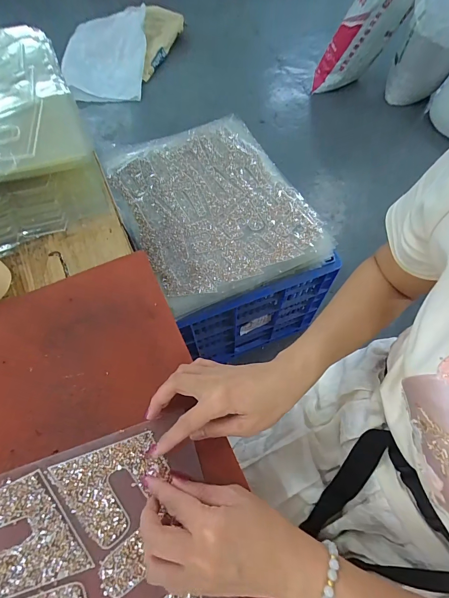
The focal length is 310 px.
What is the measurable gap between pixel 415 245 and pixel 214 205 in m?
0.571

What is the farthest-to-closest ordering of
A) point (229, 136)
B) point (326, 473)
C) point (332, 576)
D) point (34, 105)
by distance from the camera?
point (229, 136) → point (34, 105) → point (326, 473) → point (332, 576)

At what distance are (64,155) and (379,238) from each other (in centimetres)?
122.9

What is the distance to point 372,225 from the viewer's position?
129.7 cm

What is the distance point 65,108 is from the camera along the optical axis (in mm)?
502

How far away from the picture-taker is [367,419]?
0.387 m

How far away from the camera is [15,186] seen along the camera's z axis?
48.6cm

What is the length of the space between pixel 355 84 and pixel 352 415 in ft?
6.628

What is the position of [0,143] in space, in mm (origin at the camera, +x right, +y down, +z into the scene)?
(-319, -221, 443)

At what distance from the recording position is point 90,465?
332mm

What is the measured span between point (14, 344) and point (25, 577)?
9.46 inches

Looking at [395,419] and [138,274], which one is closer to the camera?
[395,419]

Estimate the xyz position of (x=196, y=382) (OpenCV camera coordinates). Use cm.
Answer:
(-3.0, 8.8, 32.5)

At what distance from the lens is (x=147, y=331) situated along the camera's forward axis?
0.407 m

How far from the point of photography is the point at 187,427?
0.308 m

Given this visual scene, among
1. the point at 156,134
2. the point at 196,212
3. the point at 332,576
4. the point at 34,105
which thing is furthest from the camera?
the point at 156,134

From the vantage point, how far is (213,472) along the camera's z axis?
333mm

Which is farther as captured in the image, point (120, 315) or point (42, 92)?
point (42, 92)

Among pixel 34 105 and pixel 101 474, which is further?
pixel 34 105

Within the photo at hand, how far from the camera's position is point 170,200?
77.9cm

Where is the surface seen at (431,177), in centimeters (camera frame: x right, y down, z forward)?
(17.0, -9.9, 25.5)

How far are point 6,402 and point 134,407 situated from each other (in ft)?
0.491

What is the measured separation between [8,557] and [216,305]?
0.503m
